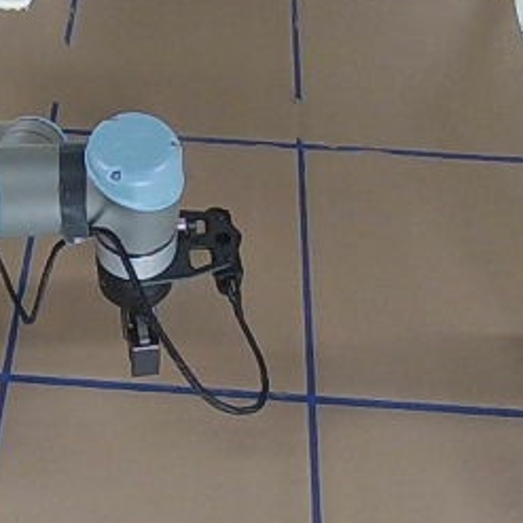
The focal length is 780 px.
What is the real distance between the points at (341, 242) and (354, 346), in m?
0.16
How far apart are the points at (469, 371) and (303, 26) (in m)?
0.65
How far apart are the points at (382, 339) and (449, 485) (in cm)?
19.3
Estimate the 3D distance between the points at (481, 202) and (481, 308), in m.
0.18
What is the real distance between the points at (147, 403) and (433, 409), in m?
0.37
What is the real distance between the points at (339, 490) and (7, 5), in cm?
95.5
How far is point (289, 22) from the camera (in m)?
1.40
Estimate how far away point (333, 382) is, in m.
1.02
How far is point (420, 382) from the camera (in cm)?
102.2
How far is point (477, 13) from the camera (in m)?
1.41
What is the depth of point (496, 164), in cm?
121.8
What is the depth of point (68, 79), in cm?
131.8
